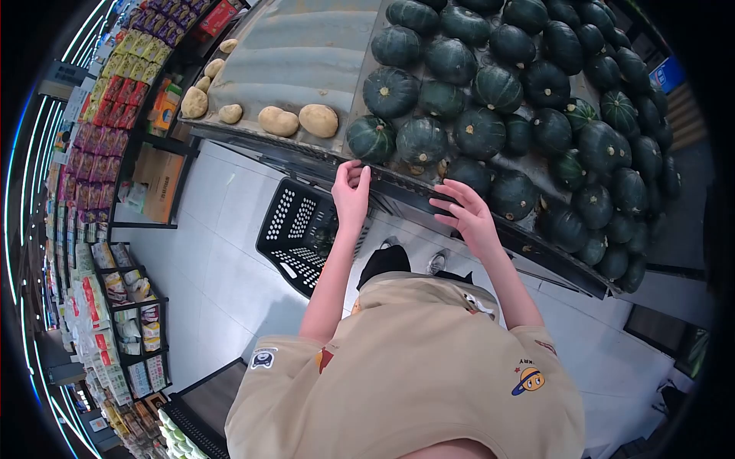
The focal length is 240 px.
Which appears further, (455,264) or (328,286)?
(455,264)

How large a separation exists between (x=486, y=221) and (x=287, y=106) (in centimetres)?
53.0

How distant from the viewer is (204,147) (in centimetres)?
194.5

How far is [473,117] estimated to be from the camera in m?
0.319

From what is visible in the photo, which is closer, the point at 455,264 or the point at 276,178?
the point at 455,264

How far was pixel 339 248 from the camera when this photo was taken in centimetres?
38.5

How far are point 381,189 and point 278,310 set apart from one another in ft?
4.786

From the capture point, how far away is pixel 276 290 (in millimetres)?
1632

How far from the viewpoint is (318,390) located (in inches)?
7.84

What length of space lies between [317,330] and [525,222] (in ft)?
1.520

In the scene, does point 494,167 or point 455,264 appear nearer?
point 494,167

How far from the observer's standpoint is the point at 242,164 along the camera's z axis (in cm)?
173.4

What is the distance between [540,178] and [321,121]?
0.470 metres

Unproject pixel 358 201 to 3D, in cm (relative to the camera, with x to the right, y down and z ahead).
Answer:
(-0.9, -6.0, 38.1)

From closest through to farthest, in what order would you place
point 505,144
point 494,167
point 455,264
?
point 505,144 → point 494,167 → point 455,264

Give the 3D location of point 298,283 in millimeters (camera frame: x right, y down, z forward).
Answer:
(-262, 177, 906)

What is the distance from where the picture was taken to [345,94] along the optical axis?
0.451 m

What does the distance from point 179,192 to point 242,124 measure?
7.195ft

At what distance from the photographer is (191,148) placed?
1.955 metres

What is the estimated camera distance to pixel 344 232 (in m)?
0.384

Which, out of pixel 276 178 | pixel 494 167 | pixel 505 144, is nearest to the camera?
pixel 505 144

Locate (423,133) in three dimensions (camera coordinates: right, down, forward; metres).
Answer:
(0.097, -0.172, 0.349)

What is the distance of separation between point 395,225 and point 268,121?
1052mm
